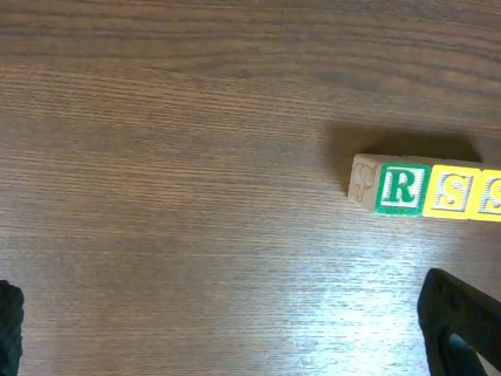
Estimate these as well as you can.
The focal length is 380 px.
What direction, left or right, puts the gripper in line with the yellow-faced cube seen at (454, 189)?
Right
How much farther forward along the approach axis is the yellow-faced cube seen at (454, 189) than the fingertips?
11.6 centimetres
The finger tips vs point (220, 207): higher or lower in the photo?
Lower
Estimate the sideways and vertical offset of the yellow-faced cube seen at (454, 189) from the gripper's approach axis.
13.9 centimetres to the right, 3.4 centimetres down
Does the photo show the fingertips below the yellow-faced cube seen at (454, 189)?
Yes
